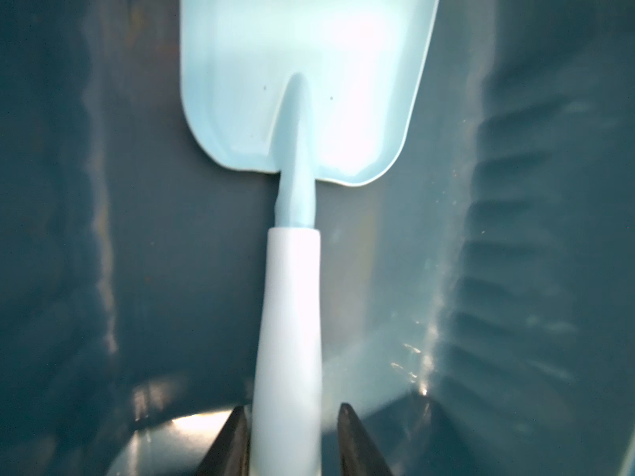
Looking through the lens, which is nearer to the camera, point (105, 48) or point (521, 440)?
point (105, 48)

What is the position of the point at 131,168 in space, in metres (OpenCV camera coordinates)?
(-0.054, -0.019, 0.073)

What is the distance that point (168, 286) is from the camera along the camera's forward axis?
8.2 centimetres

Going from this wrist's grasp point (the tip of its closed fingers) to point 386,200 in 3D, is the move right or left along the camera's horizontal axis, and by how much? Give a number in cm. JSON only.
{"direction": "right", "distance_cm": 3.6}

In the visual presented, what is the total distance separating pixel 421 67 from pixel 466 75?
2.8 cm

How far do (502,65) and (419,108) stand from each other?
1.55 inches

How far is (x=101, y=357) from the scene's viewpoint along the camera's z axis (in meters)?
0.075

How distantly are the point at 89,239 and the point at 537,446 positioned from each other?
0.170m

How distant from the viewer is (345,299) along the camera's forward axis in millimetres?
108

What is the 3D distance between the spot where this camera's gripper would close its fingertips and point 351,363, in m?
0.032

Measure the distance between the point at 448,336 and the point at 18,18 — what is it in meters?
0.175

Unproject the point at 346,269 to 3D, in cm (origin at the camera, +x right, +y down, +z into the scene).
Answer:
(1.1, 1.2, 10.7)

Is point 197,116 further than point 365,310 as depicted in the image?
No

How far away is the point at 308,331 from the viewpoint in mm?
77

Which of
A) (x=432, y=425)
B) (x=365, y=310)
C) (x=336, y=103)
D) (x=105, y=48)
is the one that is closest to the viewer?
(x=105, y=48)

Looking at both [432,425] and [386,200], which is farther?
[432,425]

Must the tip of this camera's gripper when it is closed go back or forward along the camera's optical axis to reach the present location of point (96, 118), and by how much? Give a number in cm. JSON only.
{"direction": "back", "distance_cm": 2.4}

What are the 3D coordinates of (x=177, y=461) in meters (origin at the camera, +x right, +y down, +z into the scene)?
(-0.052, 0.077, 0.090)

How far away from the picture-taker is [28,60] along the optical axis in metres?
0.059

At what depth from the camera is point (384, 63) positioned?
9.6 centimetres

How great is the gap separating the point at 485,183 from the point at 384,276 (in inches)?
2.30

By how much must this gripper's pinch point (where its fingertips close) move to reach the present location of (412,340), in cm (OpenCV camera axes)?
(5.2, -1.1, 3.4)

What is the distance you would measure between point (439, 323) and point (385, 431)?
0.056 m

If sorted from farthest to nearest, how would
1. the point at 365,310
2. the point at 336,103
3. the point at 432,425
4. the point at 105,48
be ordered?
1. the point at 432,425
2. the point at 365,310
3. the point at 336,103
4. the point at 105,48

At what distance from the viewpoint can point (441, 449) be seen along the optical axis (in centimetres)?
13.1

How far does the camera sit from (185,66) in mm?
75

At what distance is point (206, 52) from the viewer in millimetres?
76
